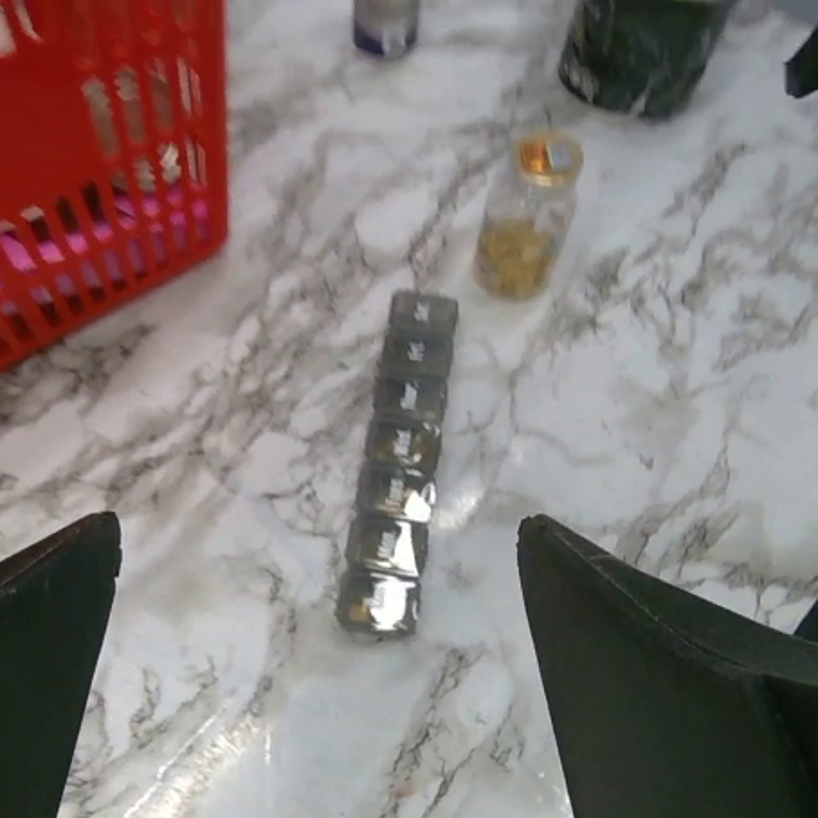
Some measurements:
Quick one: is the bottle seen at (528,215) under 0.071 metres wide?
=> yes
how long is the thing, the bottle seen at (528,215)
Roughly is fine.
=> 0.10 metres
